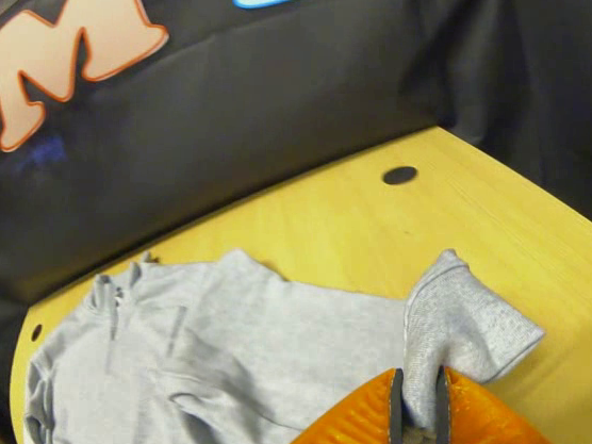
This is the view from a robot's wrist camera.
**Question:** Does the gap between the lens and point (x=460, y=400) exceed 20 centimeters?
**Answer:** no

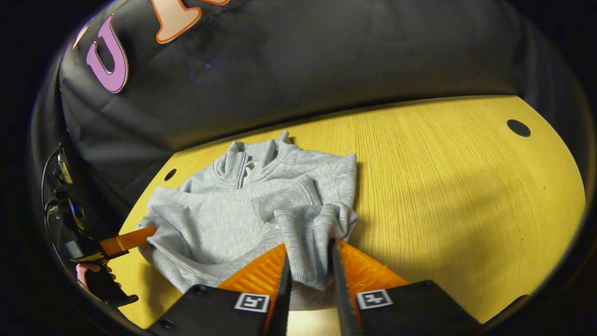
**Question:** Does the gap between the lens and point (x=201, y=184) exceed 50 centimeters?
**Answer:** no

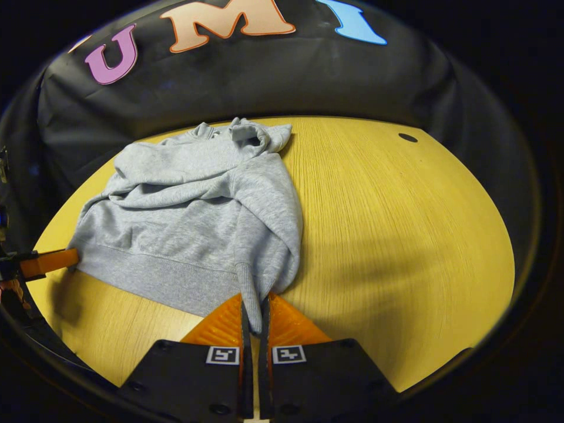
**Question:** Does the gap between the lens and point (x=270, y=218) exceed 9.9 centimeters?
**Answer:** yes

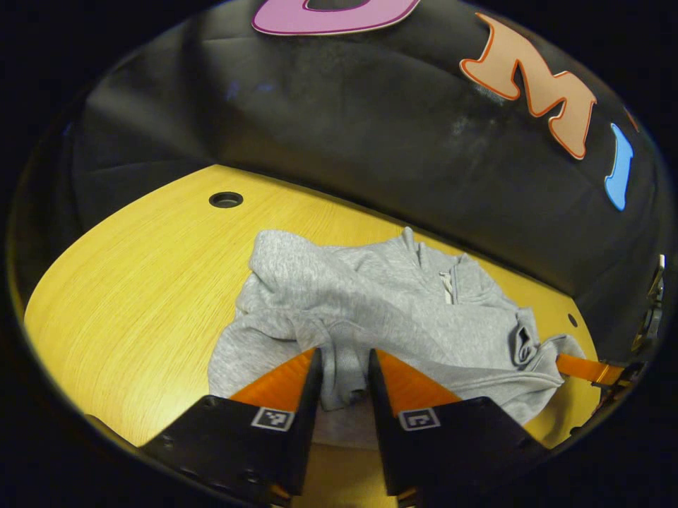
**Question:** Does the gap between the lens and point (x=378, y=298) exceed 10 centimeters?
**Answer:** yes

